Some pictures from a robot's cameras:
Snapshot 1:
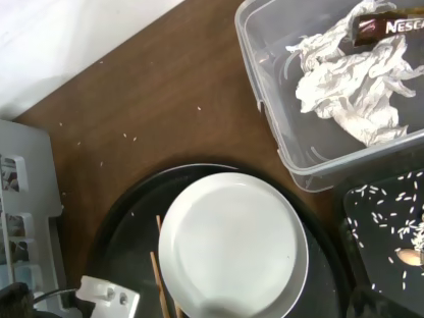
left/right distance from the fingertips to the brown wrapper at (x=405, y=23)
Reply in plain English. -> From here, 20.4cm right.
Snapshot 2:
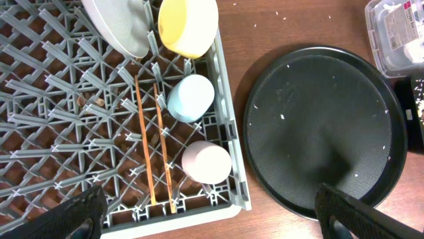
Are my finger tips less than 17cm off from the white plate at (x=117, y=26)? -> no
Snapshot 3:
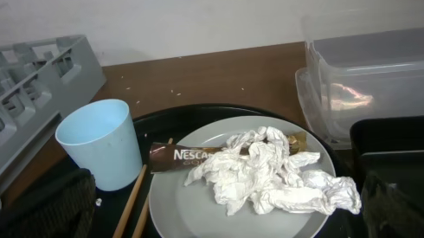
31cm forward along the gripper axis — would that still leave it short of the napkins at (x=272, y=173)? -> no
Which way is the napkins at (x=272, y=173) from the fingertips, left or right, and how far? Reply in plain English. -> Probably 4.4cm right.
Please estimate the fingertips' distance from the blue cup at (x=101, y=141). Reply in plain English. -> My estimate: 22.0cm.
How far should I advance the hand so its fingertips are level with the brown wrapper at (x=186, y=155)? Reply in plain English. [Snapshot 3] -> Approximately 16.4cm.
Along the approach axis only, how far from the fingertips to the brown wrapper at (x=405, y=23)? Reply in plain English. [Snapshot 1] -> 27.6cm more.
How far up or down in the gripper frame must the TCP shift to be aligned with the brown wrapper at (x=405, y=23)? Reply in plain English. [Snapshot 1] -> Roughly 7.8cm up.
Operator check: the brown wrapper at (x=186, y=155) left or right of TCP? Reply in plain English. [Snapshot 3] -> It's left for the brown wrapper at (x=186, y=155).
